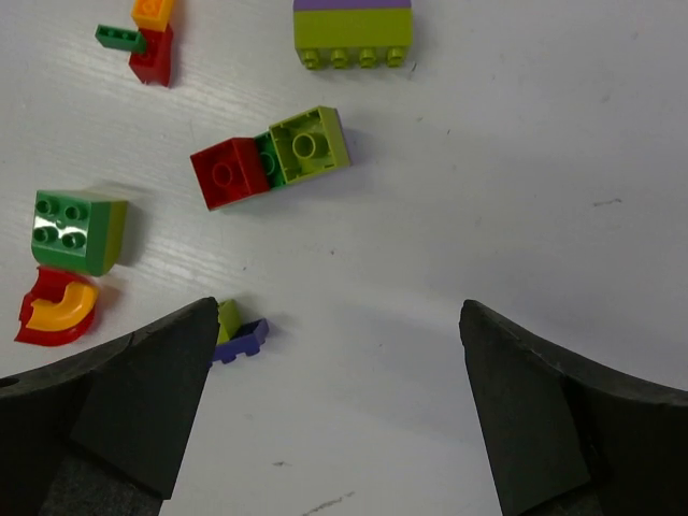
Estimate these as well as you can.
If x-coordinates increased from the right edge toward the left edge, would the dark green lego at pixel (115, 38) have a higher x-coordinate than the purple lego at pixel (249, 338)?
yes
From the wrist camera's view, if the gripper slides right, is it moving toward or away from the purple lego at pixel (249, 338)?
away from
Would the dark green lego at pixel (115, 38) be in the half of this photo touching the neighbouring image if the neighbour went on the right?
no
